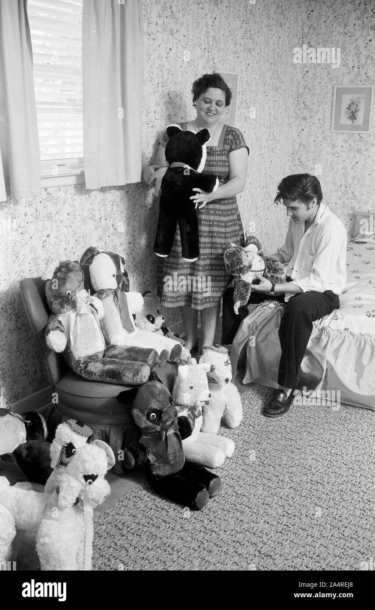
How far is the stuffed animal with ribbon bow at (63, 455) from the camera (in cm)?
166.1
